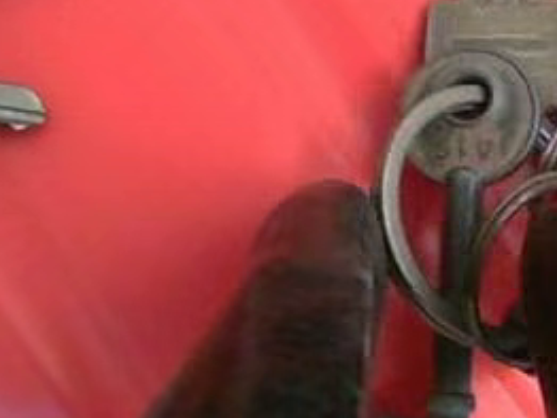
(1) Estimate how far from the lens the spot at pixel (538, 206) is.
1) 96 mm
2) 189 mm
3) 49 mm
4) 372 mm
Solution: 1
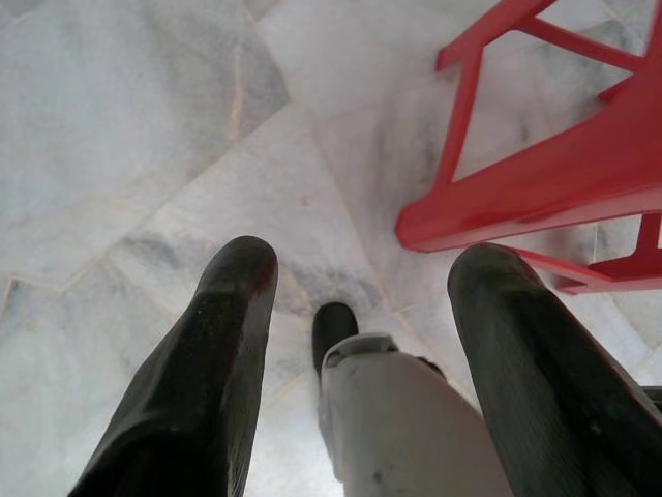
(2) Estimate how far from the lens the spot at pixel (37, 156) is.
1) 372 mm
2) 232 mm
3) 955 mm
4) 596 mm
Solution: 4
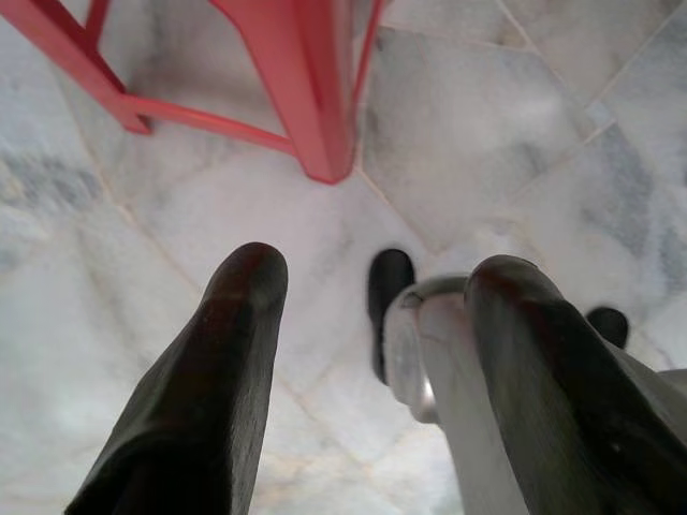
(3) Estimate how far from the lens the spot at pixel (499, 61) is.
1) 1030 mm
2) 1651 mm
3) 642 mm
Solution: 3
